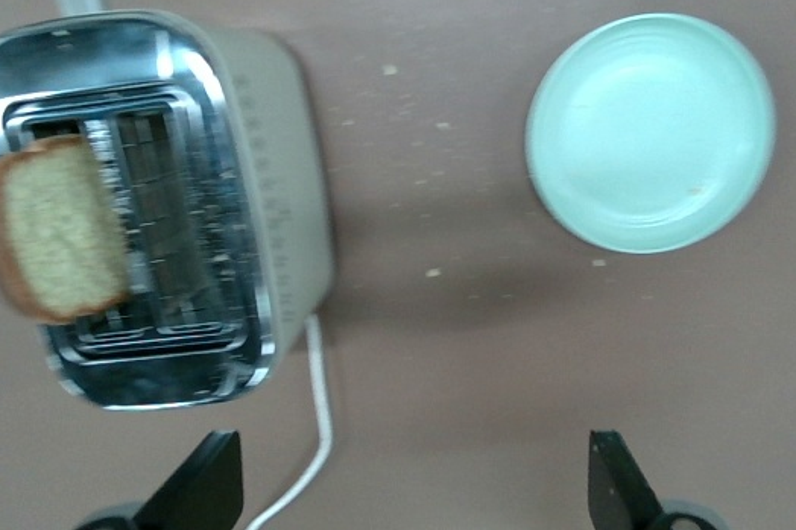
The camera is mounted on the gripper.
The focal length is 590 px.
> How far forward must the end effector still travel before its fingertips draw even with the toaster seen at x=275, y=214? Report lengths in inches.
In the pointing direction, the distance still to close between the jaws and the toaster seen at x=275, y=214 is 8.9 inches.
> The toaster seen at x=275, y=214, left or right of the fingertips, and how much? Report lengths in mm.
The side offset from the fingertips to the toaster seen at x=275, y=214 works out to 107 millimeters left.
